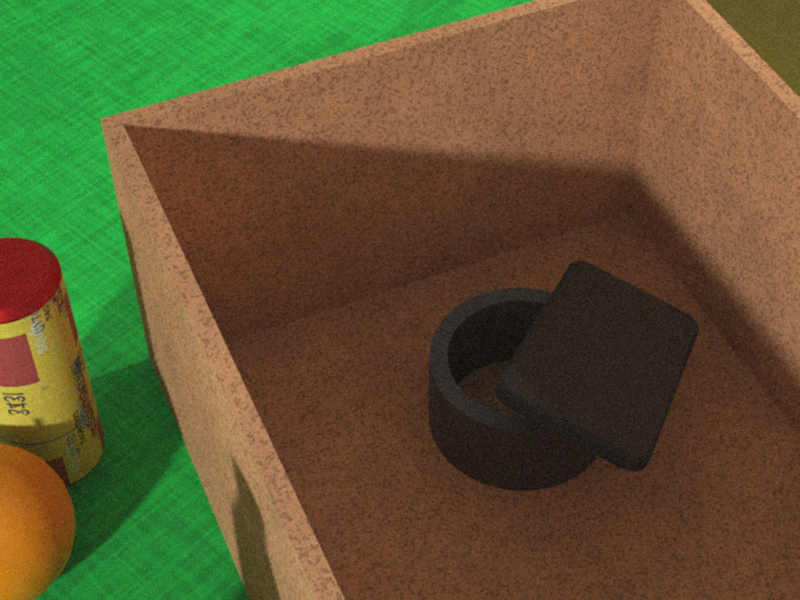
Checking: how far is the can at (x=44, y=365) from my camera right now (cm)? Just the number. 66.2
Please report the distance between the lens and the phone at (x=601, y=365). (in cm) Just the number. 68.4
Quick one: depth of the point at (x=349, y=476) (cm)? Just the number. 73.1
